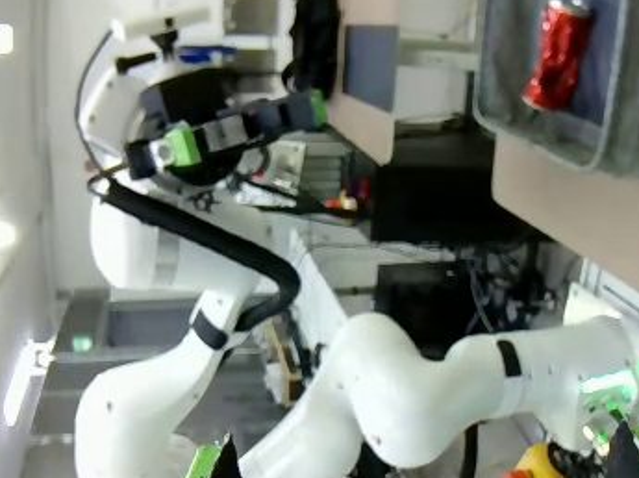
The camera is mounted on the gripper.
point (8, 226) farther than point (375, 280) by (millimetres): 1350
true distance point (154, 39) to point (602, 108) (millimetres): 481
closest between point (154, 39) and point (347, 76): point (154, 39)
